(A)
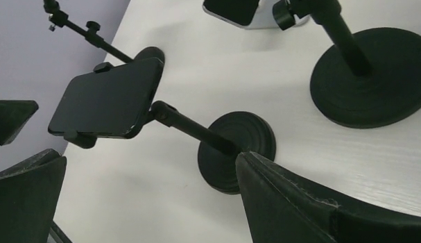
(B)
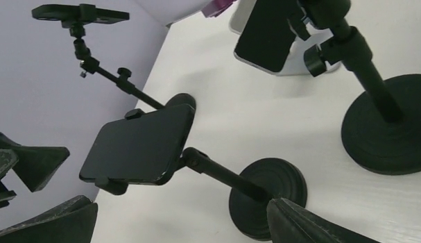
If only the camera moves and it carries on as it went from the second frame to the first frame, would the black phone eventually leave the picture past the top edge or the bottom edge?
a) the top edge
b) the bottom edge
a
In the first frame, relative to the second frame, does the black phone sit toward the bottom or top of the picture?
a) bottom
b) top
b
